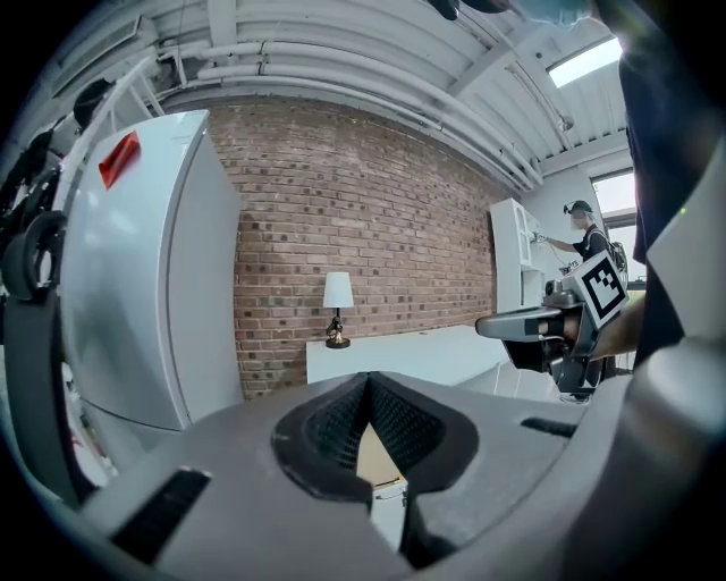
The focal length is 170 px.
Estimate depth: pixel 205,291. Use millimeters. 468
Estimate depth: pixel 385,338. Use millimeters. 1020
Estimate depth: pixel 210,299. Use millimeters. 502
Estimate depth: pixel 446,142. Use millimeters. 1404
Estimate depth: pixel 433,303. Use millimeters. 1258
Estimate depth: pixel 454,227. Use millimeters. 1367
